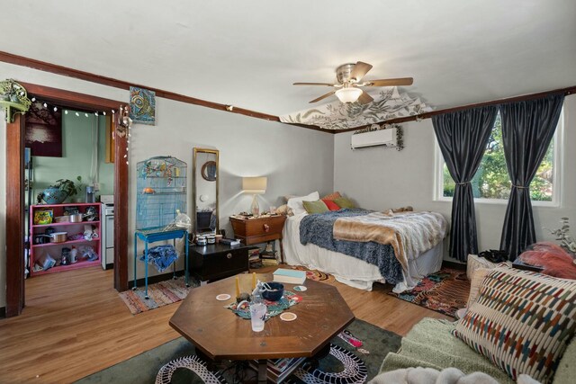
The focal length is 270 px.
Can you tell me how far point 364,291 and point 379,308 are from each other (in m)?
0.44

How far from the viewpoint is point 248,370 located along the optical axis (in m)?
1.78

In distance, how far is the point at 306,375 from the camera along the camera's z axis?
173 cm

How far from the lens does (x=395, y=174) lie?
4762 mm

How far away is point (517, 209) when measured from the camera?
3.46 meters

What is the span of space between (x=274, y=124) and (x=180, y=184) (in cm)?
192

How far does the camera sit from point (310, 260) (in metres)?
3.99

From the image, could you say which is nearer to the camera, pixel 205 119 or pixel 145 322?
pixel 145 322

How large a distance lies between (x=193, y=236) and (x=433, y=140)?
3870 mm

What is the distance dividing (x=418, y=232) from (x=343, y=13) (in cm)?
259

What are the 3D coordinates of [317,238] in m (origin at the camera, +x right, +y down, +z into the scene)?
(0.41, 0.65, 3.80)

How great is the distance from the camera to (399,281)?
3.03 metres

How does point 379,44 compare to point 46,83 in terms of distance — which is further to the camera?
point 46,83

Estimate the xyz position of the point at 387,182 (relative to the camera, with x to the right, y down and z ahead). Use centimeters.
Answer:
(177, -18, 488)

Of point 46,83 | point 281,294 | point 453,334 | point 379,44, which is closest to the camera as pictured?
point 453,334

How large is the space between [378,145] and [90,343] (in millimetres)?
4655

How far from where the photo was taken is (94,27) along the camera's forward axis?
2.00 meters

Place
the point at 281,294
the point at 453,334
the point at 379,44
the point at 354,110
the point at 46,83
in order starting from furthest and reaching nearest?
the point at 354,110 → the point at 46,83 → the point at 379,44 → the point at 281,294 → the point at 453,334

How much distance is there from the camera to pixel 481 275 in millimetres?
1635

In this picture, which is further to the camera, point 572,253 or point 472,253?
point 472,253

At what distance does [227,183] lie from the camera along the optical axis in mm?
4070

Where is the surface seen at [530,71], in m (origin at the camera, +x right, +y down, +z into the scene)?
(2.42, -1.20, 2.73)

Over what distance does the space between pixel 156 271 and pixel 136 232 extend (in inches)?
22.1
